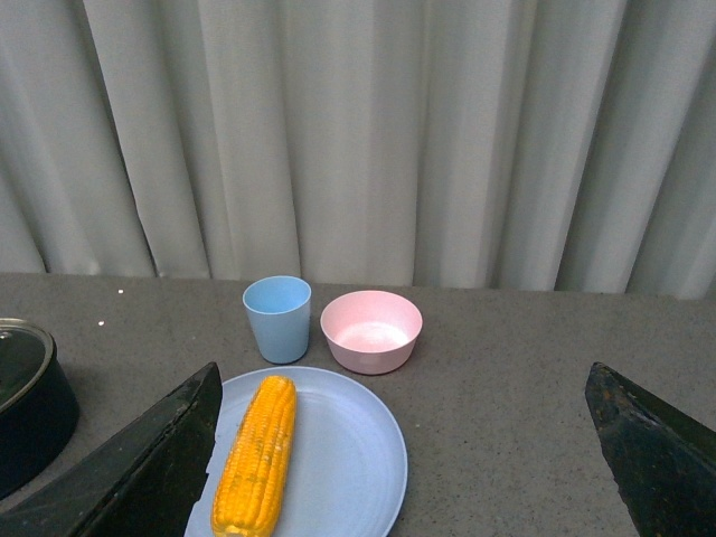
To be level with the corn, the gripper must still advance 0.160 meters.
The left-right offset of the corn with respect to the end effector is 0.092 meters left.
In the wrist camera frame, the gripper points at the corn by going down.
